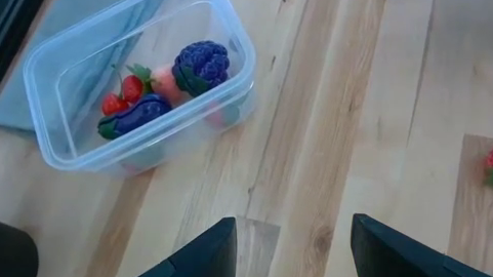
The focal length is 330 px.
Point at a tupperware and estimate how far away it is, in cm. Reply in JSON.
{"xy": [70, 80], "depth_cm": 30.3}
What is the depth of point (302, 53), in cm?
32.8
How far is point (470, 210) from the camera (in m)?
0.262
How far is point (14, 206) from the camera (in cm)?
33.2
